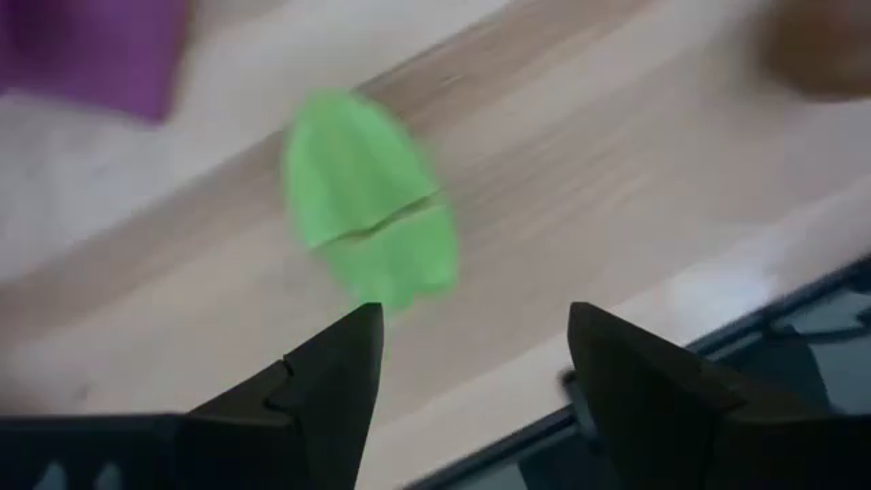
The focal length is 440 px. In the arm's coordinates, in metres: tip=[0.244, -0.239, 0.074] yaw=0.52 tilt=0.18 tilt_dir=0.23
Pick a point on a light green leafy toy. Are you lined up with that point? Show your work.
Light green leafy toy: pixel (373, 219)
Going straight down, the gripper lands at: (452, 267)
Offset right in the picture: about -0.024 m
Offset up in the picture: about 0.016 m
Picture right, in the arm's axes = (cos(yaw), sin(yaw)) = (cos(0.52), sin(0.52)) = (0.868, 0.497)
Picture up, in the arm's axes = (-sin(yaw), cos(yaw)) = (-0.497, 0.868)
Move = offset right * picture right + offset up * picture up = -0.024 * (0.868, 0.497) + 0.016 * (-0.497, 0.868) = (-0.029, 0.002) m
Target = tip + move = (0.244, -0.239) + (-0.029, 0.002) = (0.215, -0.237) m
Distance to move = sqrt((-0.029)^2 + 0.002^2) = 0.029 m
Lined up (within 0.02 m)? 0.029 >= 0.02, so no
